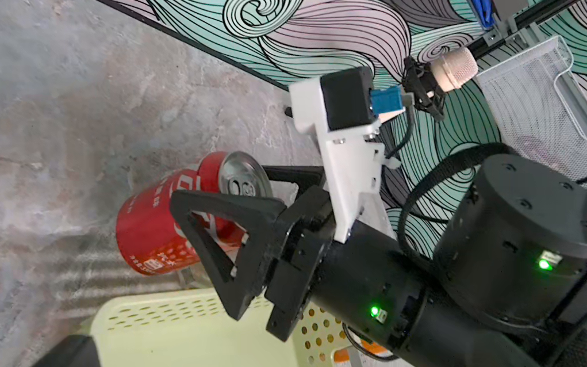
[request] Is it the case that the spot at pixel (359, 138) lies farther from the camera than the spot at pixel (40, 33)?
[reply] No.
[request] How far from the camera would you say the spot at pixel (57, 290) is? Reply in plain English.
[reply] It's about 0.298 meters away.
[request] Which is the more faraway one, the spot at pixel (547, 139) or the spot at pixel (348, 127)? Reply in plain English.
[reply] The spot at pixel (547, 139) is the farther one.
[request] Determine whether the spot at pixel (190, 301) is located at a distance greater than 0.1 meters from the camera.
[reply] Yes.
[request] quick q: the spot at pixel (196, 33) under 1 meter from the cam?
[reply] Yes.
